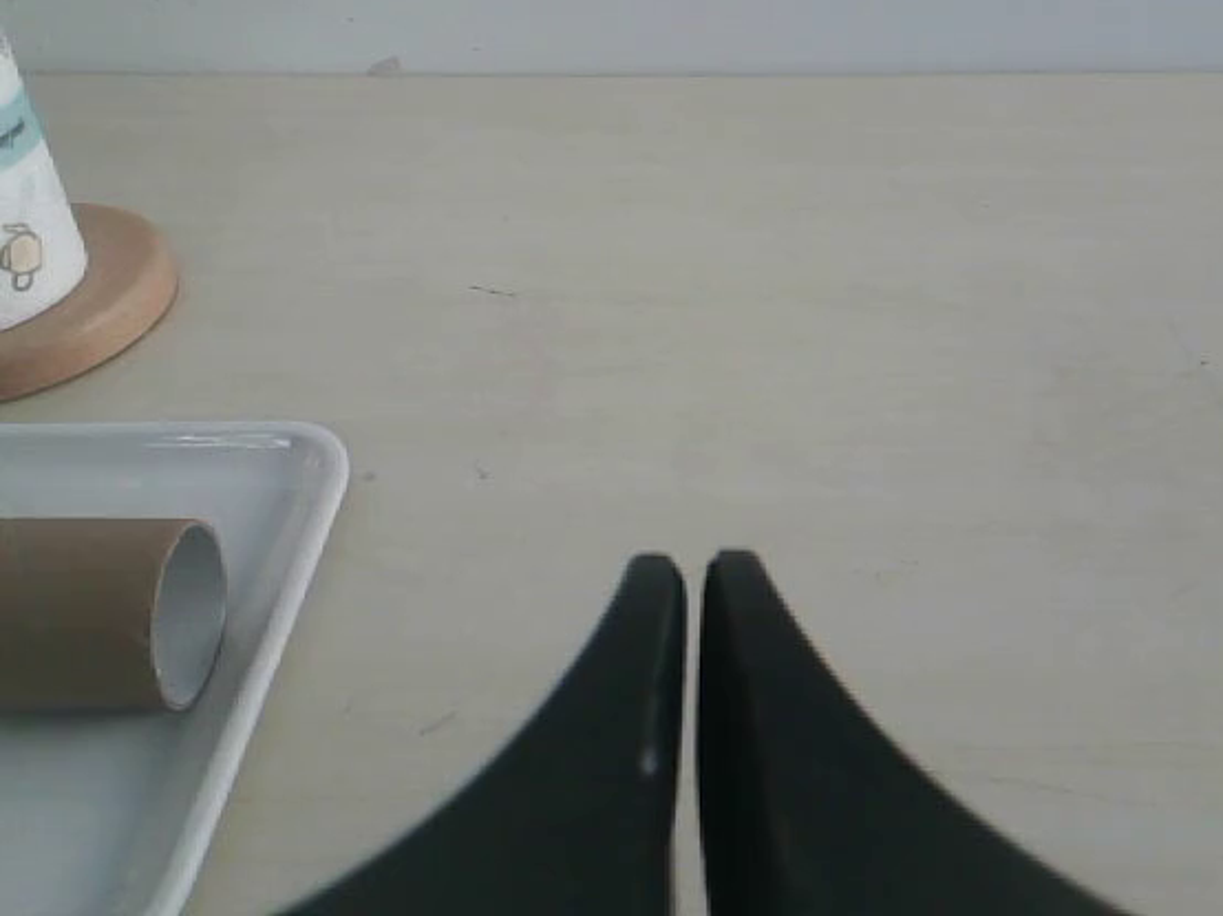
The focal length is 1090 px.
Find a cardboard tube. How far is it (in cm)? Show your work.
Position in the image: (111, 601)
Edge pixels: (112, 519), (112, 709)
Size in pixels = 709 - 519 = 190 px
Real size ≈ 5.1 cm
Distance = focal length · real size / size in pixels = 1090 · 5.1 / 190 = 29.3 cm
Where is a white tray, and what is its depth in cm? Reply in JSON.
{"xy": [111, 800], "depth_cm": 28.9}
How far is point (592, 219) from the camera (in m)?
0.53
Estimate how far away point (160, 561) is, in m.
0.29
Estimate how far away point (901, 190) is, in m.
0.55
